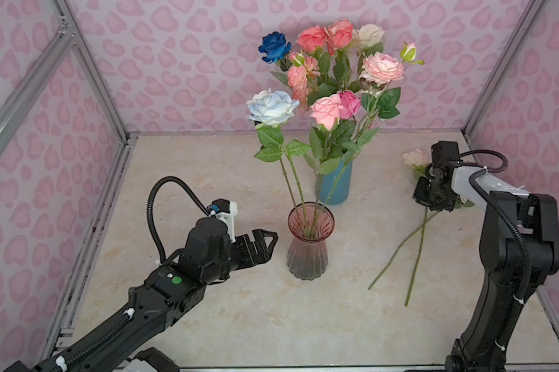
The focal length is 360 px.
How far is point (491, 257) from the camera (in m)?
0.568
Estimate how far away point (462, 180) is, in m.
0.729
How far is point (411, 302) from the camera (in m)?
0.870
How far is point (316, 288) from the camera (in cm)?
89.3
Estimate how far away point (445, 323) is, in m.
0.838
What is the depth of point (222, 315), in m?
0.854
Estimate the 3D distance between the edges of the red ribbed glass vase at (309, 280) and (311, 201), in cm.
20.5
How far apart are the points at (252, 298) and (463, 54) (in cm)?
89.2
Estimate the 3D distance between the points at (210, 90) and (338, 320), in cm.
75.2
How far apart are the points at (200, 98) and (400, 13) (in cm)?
63.5
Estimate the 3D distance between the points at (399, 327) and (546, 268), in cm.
38.5
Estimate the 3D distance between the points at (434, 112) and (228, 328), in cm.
92.5
